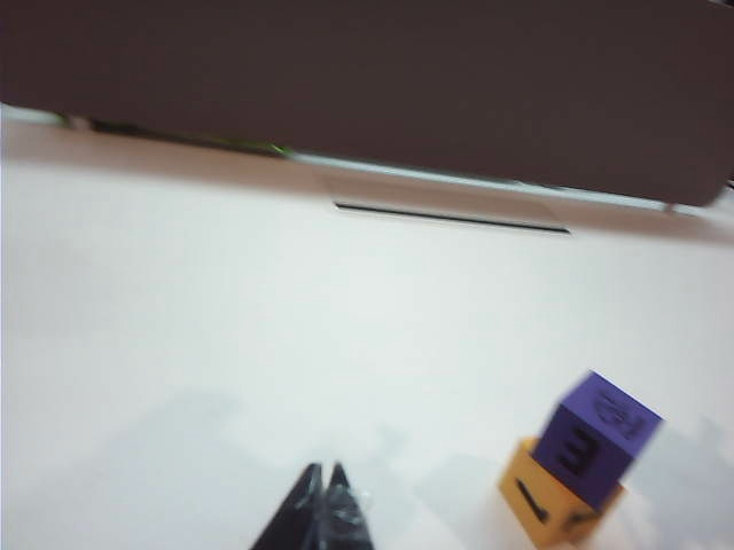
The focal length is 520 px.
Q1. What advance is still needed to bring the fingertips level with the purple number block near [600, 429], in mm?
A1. ~164 mm

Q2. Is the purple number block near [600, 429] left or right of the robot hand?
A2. right

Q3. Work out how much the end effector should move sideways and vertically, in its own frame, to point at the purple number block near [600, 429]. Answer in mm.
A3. 140 mm right, then 150 mm down

